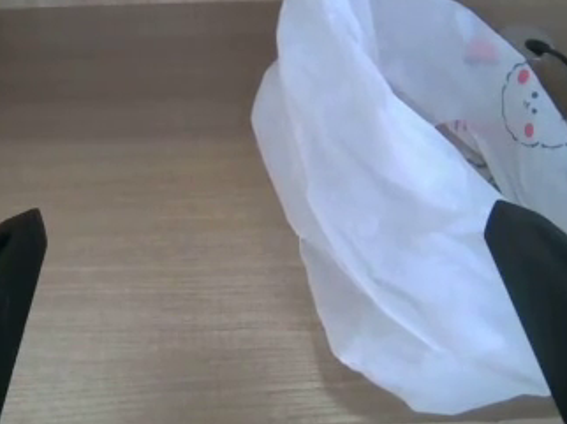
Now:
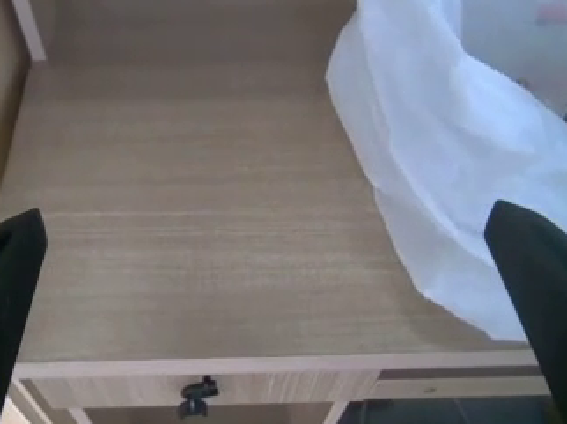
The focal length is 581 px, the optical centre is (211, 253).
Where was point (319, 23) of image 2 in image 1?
[258, 54]
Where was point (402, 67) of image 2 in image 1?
[316, 117]
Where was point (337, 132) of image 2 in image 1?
[266, 176]
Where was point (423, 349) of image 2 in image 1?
[339, 421]
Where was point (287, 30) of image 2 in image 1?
[224, 63]
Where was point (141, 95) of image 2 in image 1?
[63, 136]
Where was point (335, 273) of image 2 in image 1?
[251, 335]
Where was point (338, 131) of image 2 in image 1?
[268, 174]
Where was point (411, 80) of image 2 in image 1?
[324, 131]
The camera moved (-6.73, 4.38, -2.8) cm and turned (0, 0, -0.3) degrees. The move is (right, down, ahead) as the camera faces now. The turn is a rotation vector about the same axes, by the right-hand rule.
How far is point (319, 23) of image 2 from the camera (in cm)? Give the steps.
Same point in image 1: (258, 54)
Lens distortion: small
Without the rotation = (258, 54) rotated by (0, 0, 0.3) degrees = (259, 54)
Shift in x = 259 - 319 = -60 px
Pixels from centre = 259 - 211 = 48 px
Depth = (focal length · move right - pixels from centre · move ahead) / shift = (581 · (-6.73) - 48 · (-2.8)) / (-60) = (-3910.13 - (-134.4)) / (-60) = -3775.73 / (-60) = 62.9 cm
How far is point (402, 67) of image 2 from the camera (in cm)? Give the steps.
Same point in image 1: (316, 117)
Lens distortion: small
Without the rotation = (316, 117) rotated by (0, 0, 0.3) degrees = (317, 118)
Shift in x = 317 - 402 = -85 px
Pixels from centre = 317 - 211 = 106 px
Depth = (focal length · move right - pixels from centre · move ahead) / shift = (581 · (-6.73) - 106 · (-2.8)) / (-85) = (-3910.13 - (-296.8)) / (-85) = -3613.33 / (-85) = 42.5 cm
